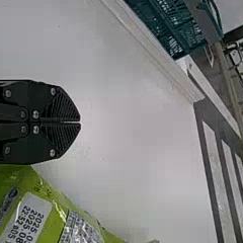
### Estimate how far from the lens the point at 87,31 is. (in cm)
35.7 cm

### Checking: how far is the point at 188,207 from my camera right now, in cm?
43.4 cm

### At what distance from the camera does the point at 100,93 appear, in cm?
33.6 cm

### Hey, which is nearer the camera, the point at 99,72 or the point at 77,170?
the point at 77,170

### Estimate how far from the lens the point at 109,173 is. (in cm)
29.6 cm

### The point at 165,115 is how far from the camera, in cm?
49.0 cm

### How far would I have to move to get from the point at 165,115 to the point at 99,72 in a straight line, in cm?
20.4 cm

